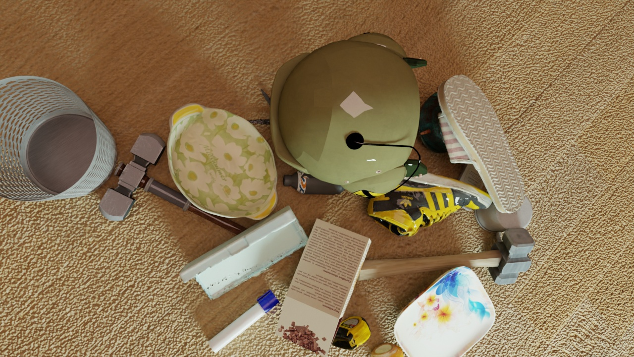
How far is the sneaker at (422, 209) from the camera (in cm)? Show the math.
Opposite edges: (367, 211), (491, 202)
Actual size across the view ≈ 22.7 cm
Size in pixels = √((491 − 367)² + (211 − 202)²) = 124 px
Focal length ≈ 450 px
Distance = focal length × actual size / size in pixels = 450 × 22.7 / 124 = 82.4 cm
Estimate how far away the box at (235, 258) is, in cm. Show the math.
Opposite edges: (183, 282), (296, 216)
Actual size across the view ≈ 21.1 cm
Size in pixels = √((296 − 183)² + (282 − 216)²) = 131 px
Distance = focal length × actual size / size in pixels = 450 × 21.1 / 131 = 72.5 cm
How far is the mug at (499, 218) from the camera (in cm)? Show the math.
Opposite edges: (477, 222), (532, 209)
Actual size across the view ≈ 10.9 cm
Size in pixels = √((532 − 477)² + (222 − 209)²) = 57 px
Distance = focal length × actual size / size in pixels = 450 × 10.9 / 57 = 86.1 cm
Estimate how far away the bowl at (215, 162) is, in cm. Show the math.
Opposite edges: (222, 109), (222, 217)
Actual size across the view ≈ 17.5 cm
Size in pixels = 217 − 109 = 108 px
Distance = focal length × actual size / size in pixels = 450 × 17.5 / 108 = 72.9 cm
